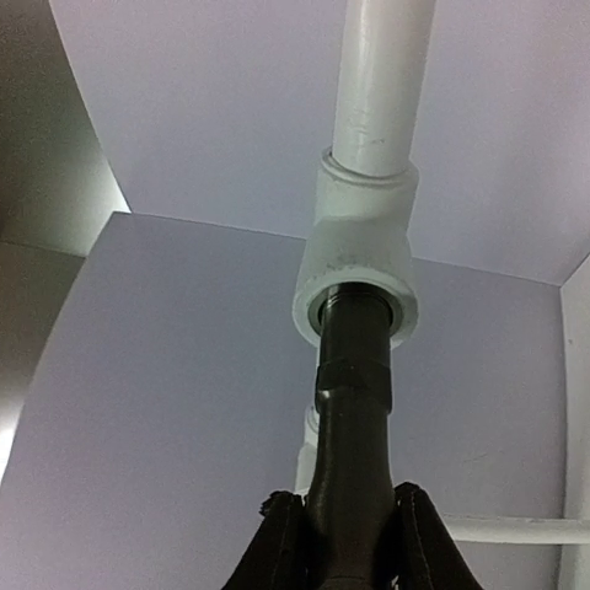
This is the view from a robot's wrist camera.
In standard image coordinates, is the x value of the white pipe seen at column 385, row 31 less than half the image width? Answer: No
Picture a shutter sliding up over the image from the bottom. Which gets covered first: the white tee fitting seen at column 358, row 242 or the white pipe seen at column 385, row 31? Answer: The white tee fitting
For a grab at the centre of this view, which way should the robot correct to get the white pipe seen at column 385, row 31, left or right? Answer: Right
